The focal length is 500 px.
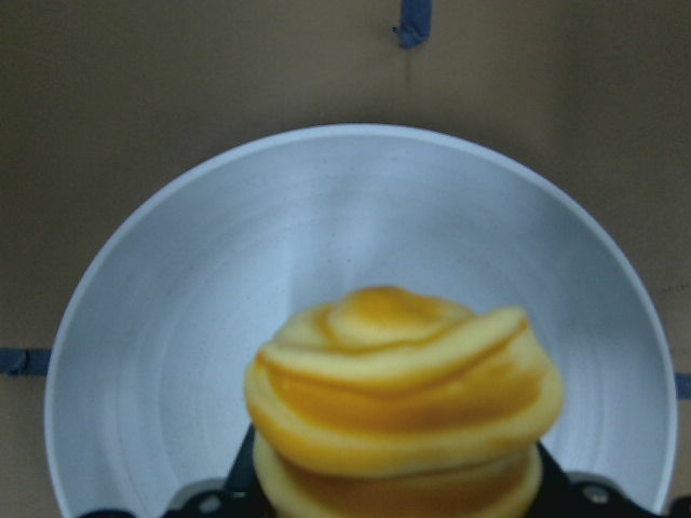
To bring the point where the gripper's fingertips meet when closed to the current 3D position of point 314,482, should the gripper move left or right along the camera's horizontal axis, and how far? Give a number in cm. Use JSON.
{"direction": "left", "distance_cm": 2.0}

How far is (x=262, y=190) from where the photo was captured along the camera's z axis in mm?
162

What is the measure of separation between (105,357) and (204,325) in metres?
0.033

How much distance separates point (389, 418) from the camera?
126 mm

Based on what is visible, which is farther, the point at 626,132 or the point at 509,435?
the point at 626,132

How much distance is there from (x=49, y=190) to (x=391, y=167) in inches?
4.63

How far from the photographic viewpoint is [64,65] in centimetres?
16.5

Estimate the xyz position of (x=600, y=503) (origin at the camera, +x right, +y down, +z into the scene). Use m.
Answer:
(0.056, 0.054, 0.110)

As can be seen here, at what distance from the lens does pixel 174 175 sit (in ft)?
0.562

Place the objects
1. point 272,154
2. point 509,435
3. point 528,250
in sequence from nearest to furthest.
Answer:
point 509,435
point 272,154
point 528,250

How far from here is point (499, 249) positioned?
0.564ft

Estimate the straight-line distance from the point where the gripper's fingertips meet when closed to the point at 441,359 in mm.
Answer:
41

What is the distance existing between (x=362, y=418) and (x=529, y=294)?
3.21 inches

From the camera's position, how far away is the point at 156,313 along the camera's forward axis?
17.2 centimetres

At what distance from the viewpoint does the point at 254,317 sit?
0.581 ft

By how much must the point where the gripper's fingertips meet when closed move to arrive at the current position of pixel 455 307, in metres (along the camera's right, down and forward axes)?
(0.024, -0.042, 0.009)

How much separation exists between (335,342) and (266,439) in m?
0.034

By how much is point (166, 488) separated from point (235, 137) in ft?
0.419

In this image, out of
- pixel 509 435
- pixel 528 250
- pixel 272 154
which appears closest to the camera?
pixel 509 435

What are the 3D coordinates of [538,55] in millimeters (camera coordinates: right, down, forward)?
(62, -67, 163)

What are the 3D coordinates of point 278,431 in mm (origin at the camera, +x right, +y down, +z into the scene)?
(-17, 42, 124)

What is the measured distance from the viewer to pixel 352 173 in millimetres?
161

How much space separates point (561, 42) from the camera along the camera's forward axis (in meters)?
0.162

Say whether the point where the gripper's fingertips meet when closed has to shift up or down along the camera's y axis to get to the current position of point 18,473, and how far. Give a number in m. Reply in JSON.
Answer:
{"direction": "down", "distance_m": 0.024}

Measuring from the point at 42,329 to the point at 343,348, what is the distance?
4.56 inches

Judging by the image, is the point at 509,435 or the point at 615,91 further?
the point at 615,91

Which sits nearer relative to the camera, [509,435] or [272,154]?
[509,435]
